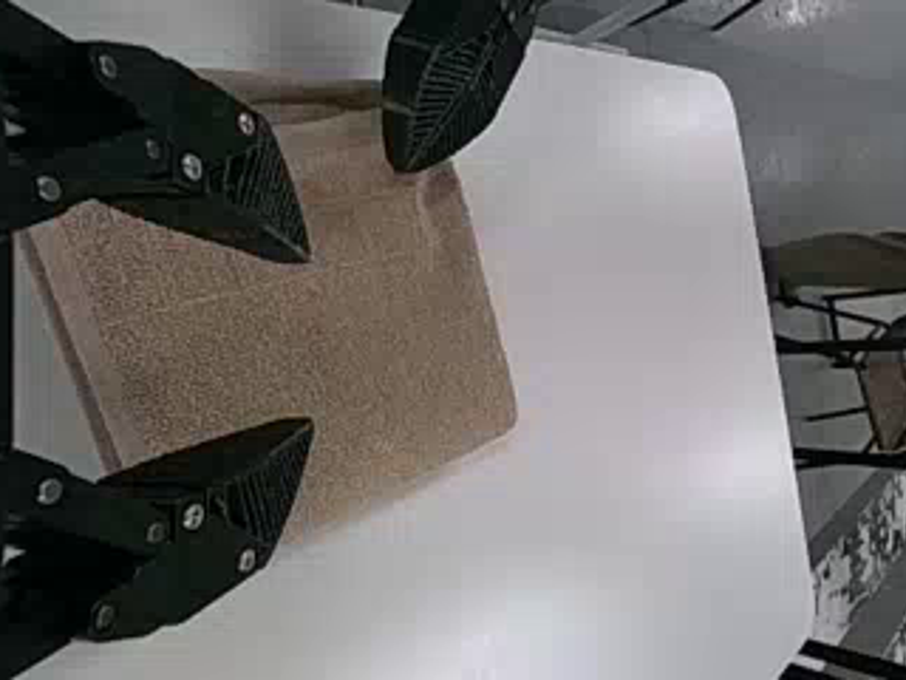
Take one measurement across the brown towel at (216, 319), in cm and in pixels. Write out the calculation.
Real span ≈ 18.3 cm
Edges: (74, 373), (469, 224)
Span in pixels = √((469 − 74)² + (373 − 224)²) = 422 px
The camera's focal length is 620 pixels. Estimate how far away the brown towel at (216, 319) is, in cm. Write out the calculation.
Distance from the camera = focal length × real span ÷ span in pixels = 620 × 18.3 ÷ 422 = 26.9 cm
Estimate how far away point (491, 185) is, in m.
0.39
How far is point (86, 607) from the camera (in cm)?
11.0
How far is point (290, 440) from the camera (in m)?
0.18
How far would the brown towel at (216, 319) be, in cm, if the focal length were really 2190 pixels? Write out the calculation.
Distance from the camera = focal length × real span ÷ span in pixels = 2190 × 18.3 ÷ 422 = 95.0 cm
